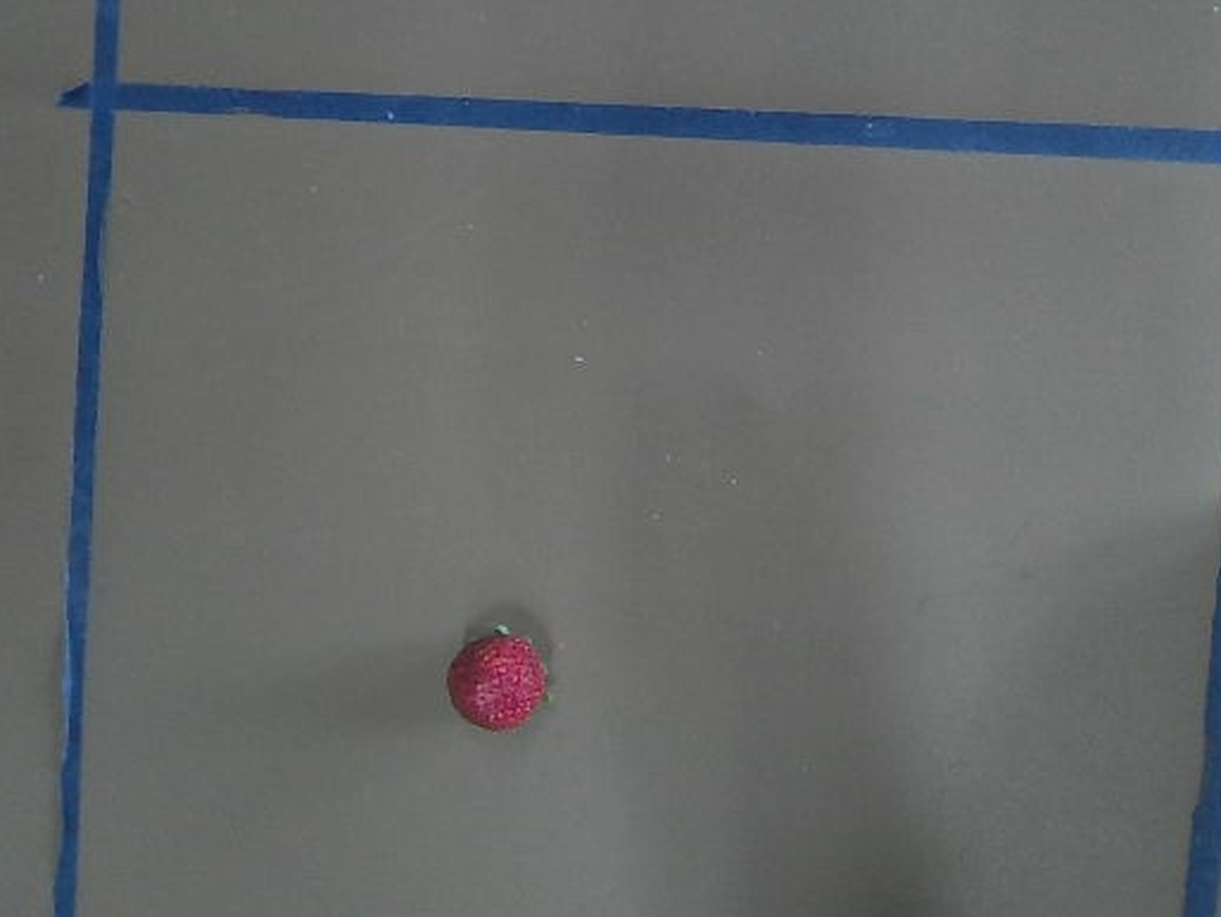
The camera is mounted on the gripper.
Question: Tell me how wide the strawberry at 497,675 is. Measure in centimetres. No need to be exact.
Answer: 3 centimetres

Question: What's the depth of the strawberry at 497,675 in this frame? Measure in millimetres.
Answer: 360 millimetres

